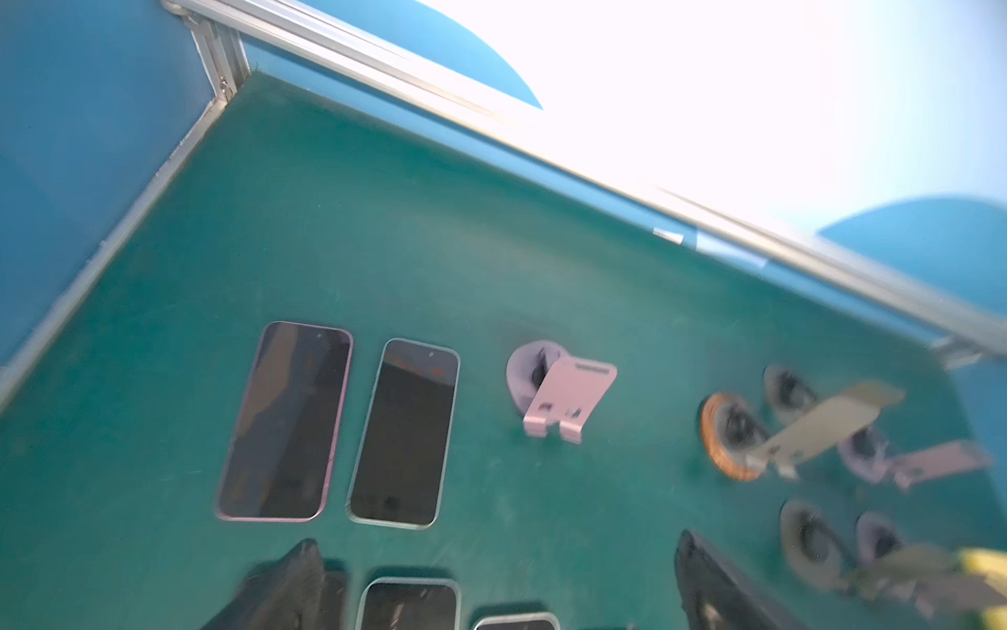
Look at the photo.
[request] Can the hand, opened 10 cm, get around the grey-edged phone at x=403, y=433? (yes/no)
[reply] Yes
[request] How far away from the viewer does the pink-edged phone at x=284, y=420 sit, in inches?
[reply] 11.0 in
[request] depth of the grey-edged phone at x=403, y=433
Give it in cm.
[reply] 30.3 cm
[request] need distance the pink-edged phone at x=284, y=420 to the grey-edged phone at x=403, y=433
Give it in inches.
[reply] 3.7 in
